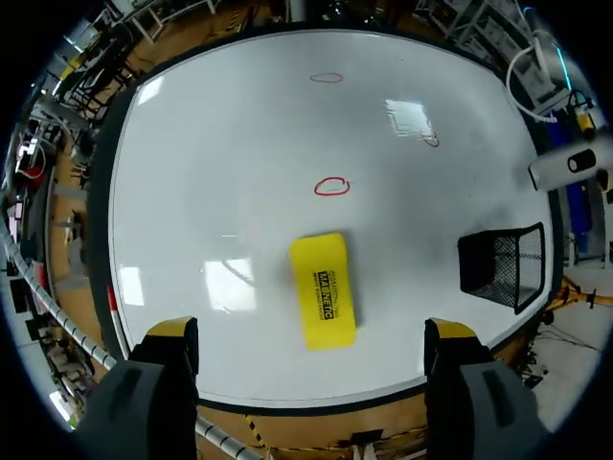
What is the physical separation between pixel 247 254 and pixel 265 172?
90 mm

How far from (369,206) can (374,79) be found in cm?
19.4

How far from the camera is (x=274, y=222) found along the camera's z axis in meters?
0.204

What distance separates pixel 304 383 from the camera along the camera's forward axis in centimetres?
19.4

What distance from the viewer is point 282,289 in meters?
0.201

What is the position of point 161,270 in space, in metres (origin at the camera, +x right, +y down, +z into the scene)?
(-0.190, 0.046, 0.202)

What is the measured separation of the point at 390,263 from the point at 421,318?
0.274ft

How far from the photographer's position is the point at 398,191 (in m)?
0.206

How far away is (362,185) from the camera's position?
0.206 m

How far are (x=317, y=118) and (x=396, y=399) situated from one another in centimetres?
38.5

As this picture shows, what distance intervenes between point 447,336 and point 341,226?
5.98 inches

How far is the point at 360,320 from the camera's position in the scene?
19.9cm

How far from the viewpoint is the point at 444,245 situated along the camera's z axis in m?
0.202

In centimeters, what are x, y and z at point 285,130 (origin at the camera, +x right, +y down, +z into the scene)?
(-2.9, -11.9, 21.0)

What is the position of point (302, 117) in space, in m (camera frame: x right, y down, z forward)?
(-0.011, -0.139, 0.210)

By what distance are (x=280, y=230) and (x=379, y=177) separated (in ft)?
0.399

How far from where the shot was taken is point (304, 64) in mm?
215

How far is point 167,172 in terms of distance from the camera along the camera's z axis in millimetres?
208
